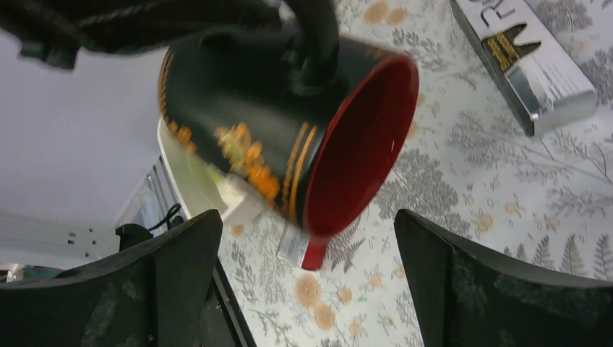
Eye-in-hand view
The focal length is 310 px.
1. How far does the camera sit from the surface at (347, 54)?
12.8 centimeters
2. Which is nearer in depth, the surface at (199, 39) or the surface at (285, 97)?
The surface at (285, 97)
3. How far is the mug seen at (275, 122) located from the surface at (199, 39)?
6.4 centimeters
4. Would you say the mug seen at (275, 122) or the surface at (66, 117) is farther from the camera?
The surface at (66, 117)
